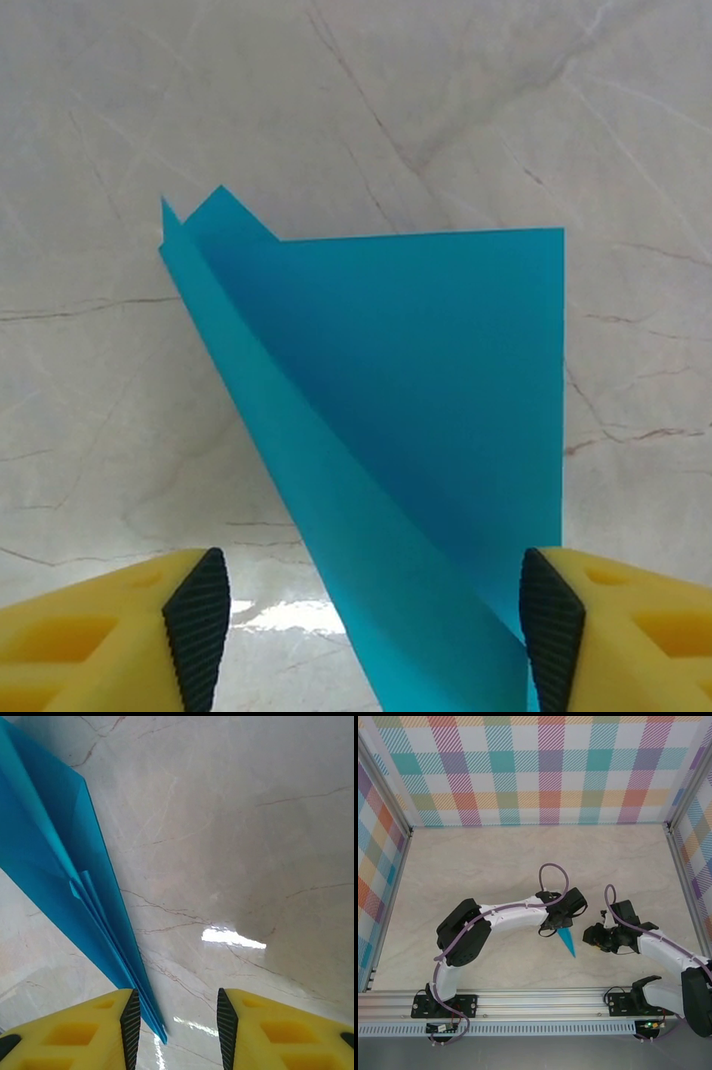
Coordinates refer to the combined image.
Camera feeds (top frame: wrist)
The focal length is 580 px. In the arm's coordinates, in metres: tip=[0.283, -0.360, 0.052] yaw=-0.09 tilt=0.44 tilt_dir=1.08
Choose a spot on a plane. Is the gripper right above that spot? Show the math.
Plane: at (407, 401)
Spot straight below the gripper: (345, 515)
Error right in the image ≈ 0.014 m
Error up in the image ≈ 0.024 m
Image right, in the arm's axes = (cos(yaw), sin(yaw)) = (cos(-0.09), sin(-0.09)) = (0.996, -0.090)
Image up, in the arm's axes = (-sin(yaw), cos(yaw)) = (0.090, 0.996)
Move = error right × image right + error up × image up = 0.014 × (0.996, -0.090) + 0.024 × (0.090, 0.996) = (0.016, 0.023) m
New position = tip + move = (0.283, -0.360) + (0.016, 0.023) = (0.299, -0.337) m
Distance to move = √(0.016² + 0.023²) = 0.028 m
Lined up (within 0.02 m)? 0.028 ≥ 0.02, so no
